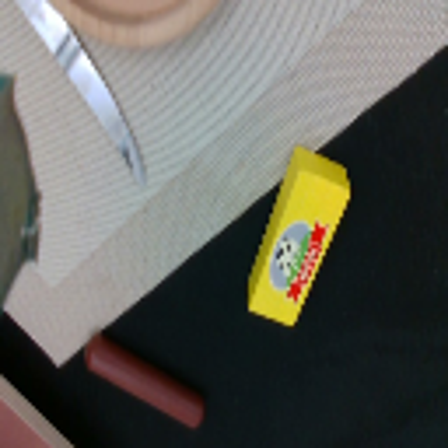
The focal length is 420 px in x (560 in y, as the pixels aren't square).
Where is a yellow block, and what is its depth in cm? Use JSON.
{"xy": [313, 197], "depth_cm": 25.5}
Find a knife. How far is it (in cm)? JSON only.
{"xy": [50, 22], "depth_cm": 23.4}
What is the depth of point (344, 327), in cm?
32.4
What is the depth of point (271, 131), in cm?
25.9
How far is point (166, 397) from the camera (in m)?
0.342
